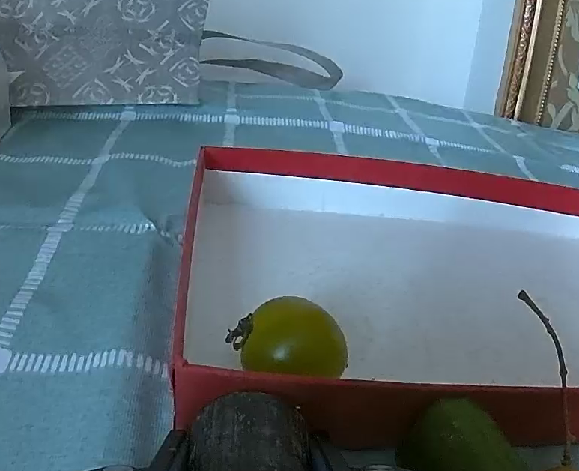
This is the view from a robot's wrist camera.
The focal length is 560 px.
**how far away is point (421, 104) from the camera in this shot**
about 0.63 meters

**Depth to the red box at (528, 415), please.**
about 0.17 meters

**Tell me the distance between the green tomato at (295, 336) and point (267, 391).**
about 0.03 meters

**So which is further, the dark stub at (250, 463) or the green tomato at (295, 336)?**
the green tomato

